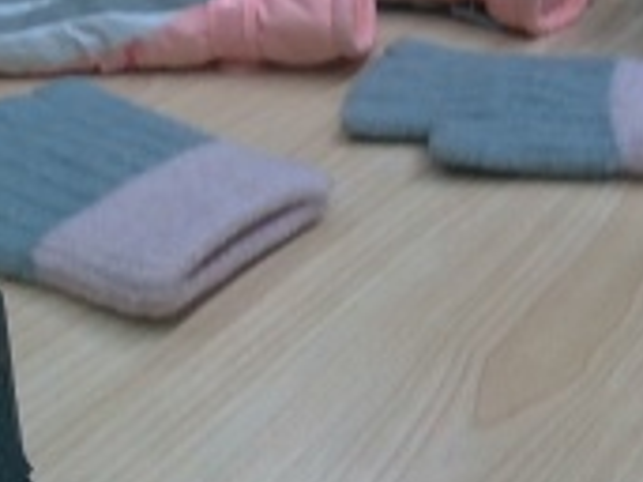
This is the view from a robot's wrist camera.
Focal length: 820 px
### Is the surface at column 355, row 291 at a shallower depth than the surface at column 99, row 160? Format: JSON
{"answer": true}

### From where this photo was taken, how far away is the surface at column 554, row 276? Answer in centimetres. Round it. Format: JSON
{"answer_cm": 24}

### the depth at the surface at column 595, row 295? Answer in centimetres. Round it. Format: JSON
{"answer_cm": 23}

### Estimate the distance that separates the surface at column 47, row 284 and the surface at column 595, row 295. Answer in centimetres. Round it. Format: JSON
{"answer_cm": 16}

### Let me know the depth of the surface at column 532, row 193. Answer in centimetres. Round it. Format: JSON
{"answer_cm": 28}

